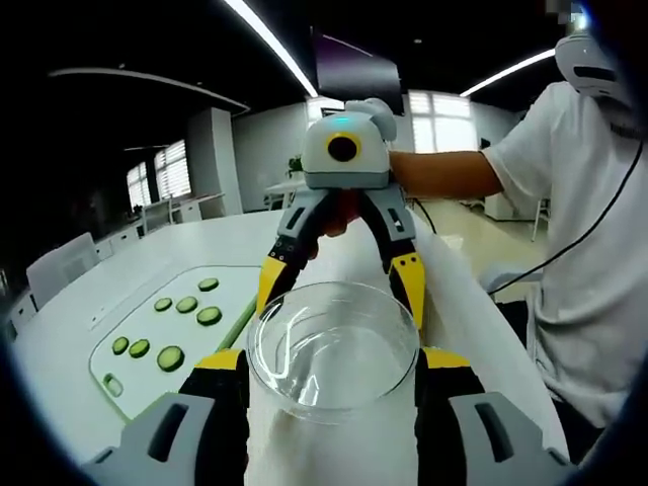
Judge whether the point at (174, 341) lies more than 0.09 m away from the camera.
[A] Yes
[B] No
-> [A] Yes
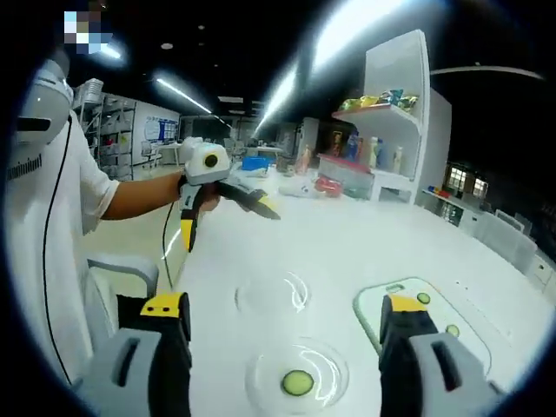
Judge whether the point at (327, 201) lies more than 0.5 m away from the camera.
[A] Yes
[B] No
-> [A] Yes
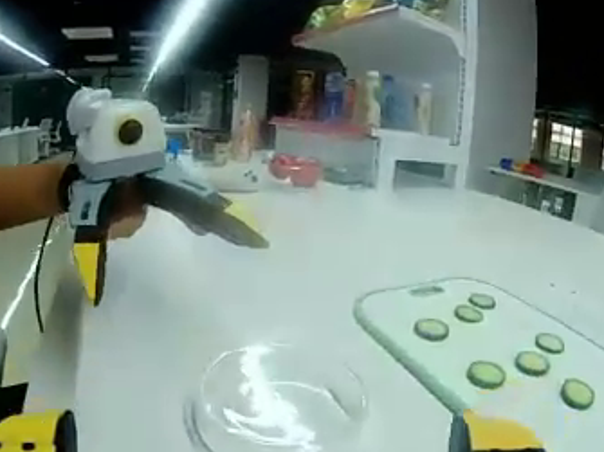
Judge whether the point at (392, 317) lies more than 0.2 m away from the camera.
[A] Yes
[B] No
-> [A] Yes
